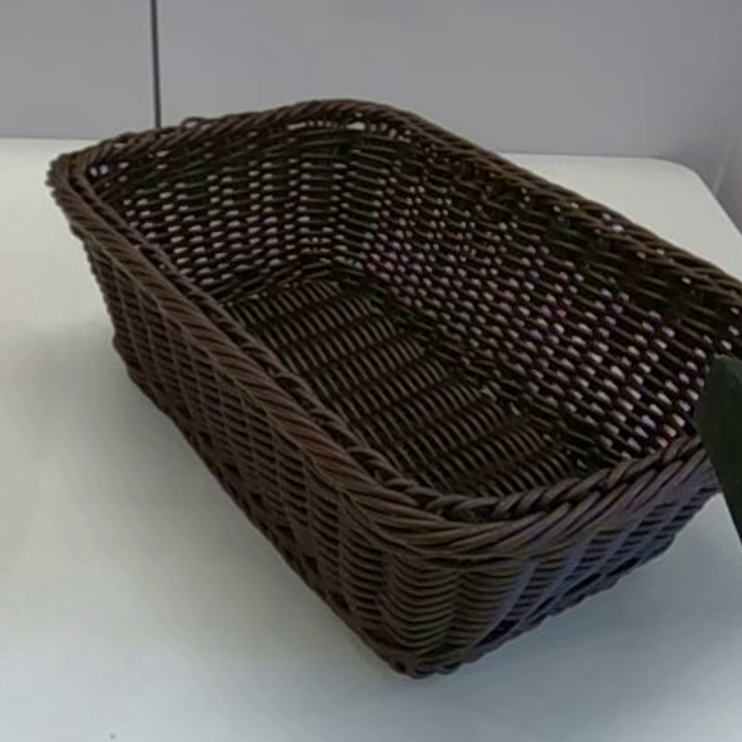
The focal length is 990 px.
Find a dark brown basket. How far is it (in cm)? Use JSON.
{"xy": [419, 341], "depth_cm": 46.9}
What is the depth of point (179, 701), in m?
0.32
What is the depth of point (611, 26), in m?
0.60
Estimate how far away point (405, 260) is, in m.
0.49
